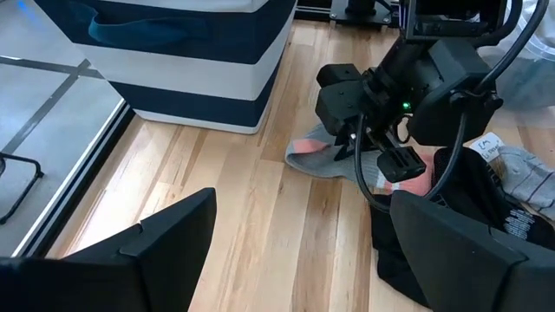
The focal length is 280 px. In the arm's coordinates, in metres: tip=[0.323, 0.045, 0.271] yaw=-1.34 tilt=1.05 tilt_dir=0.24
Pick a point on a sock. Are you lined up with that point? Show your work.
Sock: pixel (316, 156)
Where the gripper would land if lowered straight down: below the image
Gap right in the image ≈ 0.043 m
Gap up in the image ≈ 0.230 m
Image right, in the arm's axes = (cos(yaw), sin(yaw)) = (cos(-1.34), sin(-1.34)) = (0.229, -0.973)
Image up, in the arm's axes = (-sin(yaw), cos(yaw)) = (0.973, 0.229)
Move = gap right × image right + gap up × image up = 0.043 × (0.229, -0.973) + 0.230 × (0.973, 0.229) = (0.234, 0.011) m
New position = tip + move = (0.323, 0.045) + (0.234, 0.011) = (0.557, 0.056) m
Length of the move = √(0.234² + 0.011²) = 0.234 m
Lined up (within 0.02 m)? 0.234 ≥ 0.02, so no
